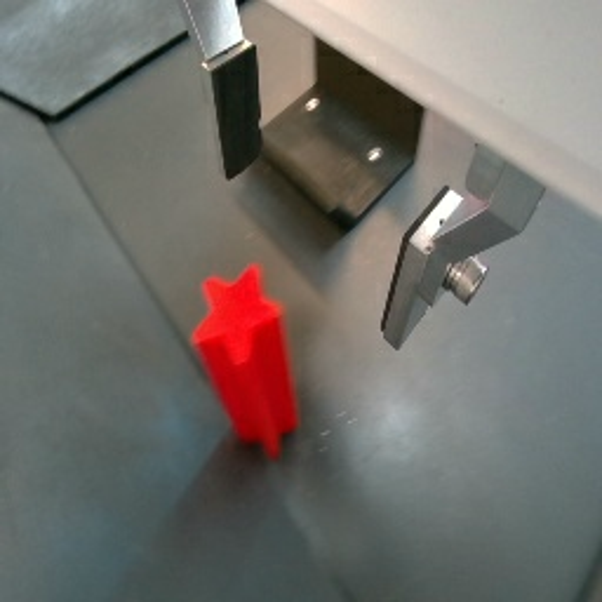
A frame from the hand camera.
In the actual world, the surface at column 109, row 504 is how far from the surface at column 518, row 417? around 224 millimetres
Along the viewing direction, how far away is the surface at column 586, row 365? around 230 millimetres
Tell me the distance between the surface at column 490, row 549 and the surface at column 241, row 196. around 255 millimetres
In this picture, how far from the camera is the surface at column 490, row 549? around 193 millimetres
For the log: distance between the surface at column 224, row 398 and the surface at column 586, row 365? around 225 millimetres
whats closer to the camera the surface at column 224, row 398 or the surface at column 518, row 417 the surface at column 224, row 398
